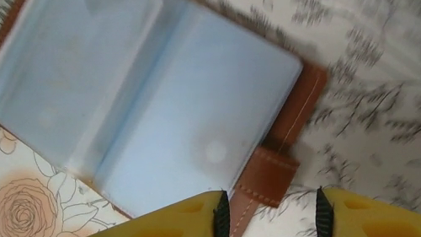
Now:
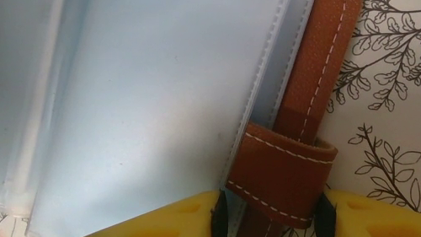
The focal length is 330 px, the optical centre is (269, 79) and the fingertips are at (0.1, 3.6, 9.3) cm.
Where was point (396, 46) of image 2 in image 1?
[351, 102]
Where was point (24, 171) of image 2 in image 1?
[87, 145]
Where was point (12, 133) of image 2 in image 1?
[88, 118]
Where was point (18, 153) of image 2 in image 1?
[88, 132]
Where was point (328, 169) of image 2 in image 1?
[294, 173]
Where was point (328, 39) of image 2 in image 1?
[305, 95]
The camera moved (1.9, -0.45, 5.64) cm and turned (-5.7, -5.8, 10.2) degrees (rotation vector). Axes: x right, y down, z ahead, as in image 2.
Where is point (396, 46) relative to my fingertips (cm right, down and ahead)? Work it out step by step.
Same point in image 1: (351, 102)
Lens distortion: small
With the camera's turn undone = (351, 102) rotated by (5.7, 5.8, -10.2) degrees = (387, 51)
Parallax in x = 387 − 396 = -9 px, too small to triangulate
Estimated depth ≈ 8.6 cm
Right of the camera = (x − centre x) × depth / focal length = (396 − 269) × 8.6 / 330 = 3.3 cm
Down from the camera = (y − centre y) × depth / focal length = (46 − 79) × 8.6 / 330 = -0.9 cm
From the fingertips = (right, down, depth) − fingertips = (3.3, -0.9, 8.6) − (0.1, 3.6, 9.3) = (3.2, -4.5, -0.7) cm
Would closing now pinch that exact spot? no
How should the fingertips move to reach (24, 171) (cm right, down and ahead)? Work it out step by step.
Same point in image 1: (87, 145)
Lens distortion: small
With the camera's turn undone = (87, 145) rotated by (5.7, 5.8, -10.2) degrees = (142, 135)
Parallax in x = 142 − 24 = 118 px
Pixels from centre = 142 − 269 = -127 px
Depth = (focal length × move right − pixels from centre × move ahead) / parallax = (330 × 1.9 − (-127) × 5.64) / 118 = (627 − (-716.28)) / 118 = 1343.28 / 118 = 11.4 cm
Right of the camera = (x − centre x) × depth / focal length = (24 − 269) × 11.4 / 330 = -8.5 cm
Down from the camera = (y − centre y) × depth / focal length = (171 − 79) × 11.4 / 330 = 3.2 cm
From the fingertips = (right, down, depth) − fingertips = (-8.5, 3.2, 11.4) − (0.1, 3.6, 9.3) = (-8.6, -0.4, 2.1) cm
Would closing now pinch that exact spot? no
